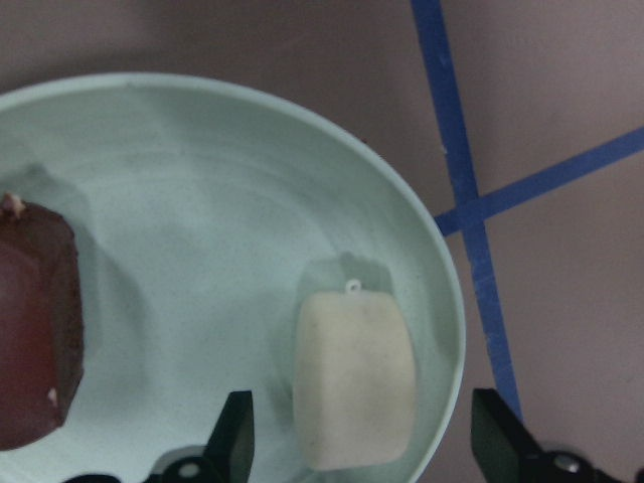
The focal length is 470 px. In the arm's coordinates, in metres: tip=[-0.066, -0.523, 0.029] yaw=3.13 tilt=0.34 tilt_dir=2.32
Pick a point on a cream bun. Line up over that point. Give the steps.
Cream bun: at (353, 380)
Spot straight below the gripper: (360, 410)
Error right in the image ≈ -0.005 m
Error up in the image ≈ 0.018 m
Image right, in the arm's axes = (cos(yaw), sin(yaw)) = (cos(3.13), sin(3.13)) = (-1.000, 0.012)
Image up, in the arm's axes = (-sin(yaw), cos(yaw)) = (-0.012, -1.000)
Move = error right × image right + error up × image up = -0.005 × (-1.000, 0.012) + 0.018 × (-0.012, -1.000) = (0.005, -0.018) m
Target = tip + move = (-0.066, -0.523) + (0.005, -0.018) = (-0.061, -0.541) m
Length of the move = √(0.005² + (-0.018)²) = 0.019 m
Lined up already (within 0.02 m)? 0.019 < 0.02, so yes
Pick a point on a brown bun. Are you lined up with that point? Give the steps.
Brown bun: at (35, 323)
Spot straight below the gripper: (360, 410)
Error right in the image ≈ -0.089 m
Error up in the image ≈ 0.052 m
Image right, in the arm's axes = (cos(yaw), sin(yaw)) = (cos(3.13), sin(3.13)) = (-1.000, 0.012)
Image up, in the arm's axes = (-sin(yaw), cos(yaw)) = (-0.012, -1.000)
Move = error right × image right + error up × image up = -0.089 × (-1.000, 0.012) + 0.052 × (-0.012, -1.000) = (0.088, -0.053) m
Target = tip + move = (-0.066, -0.523) + (0.088, -0.053) = (0.022, -0.576) m
Length of the move = √(0.088² + (-0.053)²) = 0.103 m
Lined up (within 0.02 m)? 0.103 ≥ 0.02, so no
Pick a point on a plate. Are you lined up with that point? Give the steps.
Plate: at (201, 180)
Spot straight below the gripper: (360, 410)
Error right in the image ≈ -0.046 m
Error up in the image ≈ 0.078 m
Image right, in the arm's axes = (cos(yaw), sin(yaw)) = (cos(3.13), sin(3.13)) = (-1.000, 0.012)
Image up, in the arm's axes = (-sin(yaw), cos(yaw)) = (-0.012, -1.000)
Move = error right × image right + error up × image up = -0.046 × (-1.000, 0.012) + 0.078 × (-0.012, -1.000) = (0.045, -0.079) m
Target = tip + move = (-0.066, -0.523) + (0.045, -0.079) = (-0.021, -0.602) m
Length of the move = √(0.045² + (-0.079)²) = 0.091 m
Lined up (within 0.02 m)? 0.091 ≥ 0.02, so no
